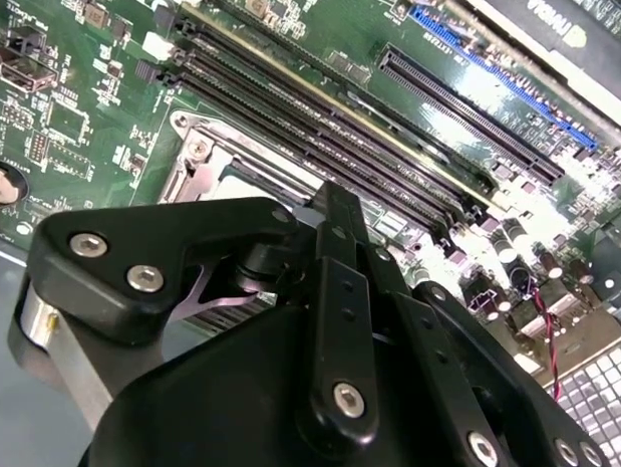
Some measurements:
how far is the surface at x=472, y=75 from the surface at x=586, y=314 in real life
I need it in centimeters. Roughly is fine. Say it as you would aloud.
thirteen centimetres

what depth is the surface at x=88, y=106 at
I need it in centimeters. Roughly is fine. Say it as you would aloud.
seventeen centimetres

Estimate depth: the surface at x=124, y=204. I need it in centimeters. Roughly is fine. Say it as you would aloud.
twenty centimetres

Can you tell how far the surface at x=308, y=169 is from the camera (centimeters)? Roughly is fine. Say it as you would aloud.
eighteen centimetres

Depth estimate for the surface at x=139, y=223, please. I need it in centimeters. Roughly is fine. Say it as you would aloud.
nine centimetres

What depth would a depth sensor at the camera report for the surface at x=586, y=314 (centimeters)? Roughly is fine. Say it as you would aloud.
nineteen centimetres

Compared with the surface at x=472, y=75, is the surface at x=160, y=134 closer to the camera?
no

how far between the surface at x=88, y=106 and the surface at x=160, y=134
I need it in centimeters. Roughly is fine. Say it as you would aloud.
three centimetres

